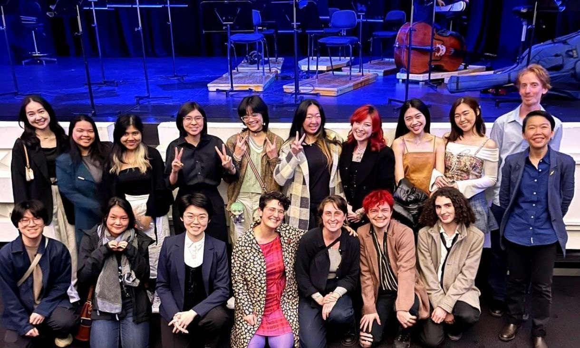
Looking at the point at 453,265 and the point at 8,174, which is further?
the point at 8,174

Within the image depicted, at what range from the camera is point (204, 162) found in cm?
302

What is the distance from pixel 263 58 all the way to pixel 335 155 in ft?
10.6

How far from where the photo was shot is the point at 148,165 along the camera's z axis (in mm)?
2955

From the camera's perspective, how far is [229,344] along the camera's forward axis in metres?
2.92

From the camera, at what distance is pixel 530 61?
14.9 ft

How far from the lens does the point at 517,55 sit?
280 inches

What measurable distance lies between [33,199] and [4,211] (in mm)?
1125

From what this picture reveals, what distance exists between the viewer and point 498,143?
120 inches

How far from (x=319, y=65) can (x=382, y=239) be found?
13.8 feet

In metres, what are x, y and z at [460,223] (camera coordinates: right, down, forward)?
(0.97, 0.28, 2.79)

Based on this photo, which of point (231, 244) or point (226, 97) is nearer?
point (231, 244)

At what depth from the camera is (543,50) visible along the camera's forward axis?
4504mm

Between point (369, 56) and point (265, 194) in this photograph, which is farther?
point (369, 56)

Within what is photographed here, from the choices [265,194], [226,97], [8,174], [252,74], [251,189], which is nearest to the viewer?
[265,194]

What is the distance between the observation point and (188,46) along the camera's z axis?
951cm

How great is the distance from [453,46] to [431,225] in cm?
361

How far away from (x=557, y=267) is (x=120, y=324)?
3064mm

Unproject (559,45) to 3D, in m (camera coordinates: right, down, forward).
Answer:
(2.43, -1.16, 4.41)

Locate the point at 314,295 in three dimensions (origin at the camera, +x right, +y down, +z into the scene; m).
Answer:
(0.14, 0.69, 2.77)

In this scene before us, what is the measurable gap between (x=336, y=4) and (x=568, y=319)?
6863 millimetres

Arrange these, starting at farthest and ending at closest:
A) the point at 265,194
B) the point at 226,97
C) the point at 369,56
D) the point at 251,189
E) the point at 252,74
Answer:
the point at 369,56 > the point at 252,74 > the point at 226,97 > the point at 251,189 > the point at 265,194

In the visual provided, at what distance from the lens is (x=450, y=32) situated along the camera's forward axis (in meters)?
5.89
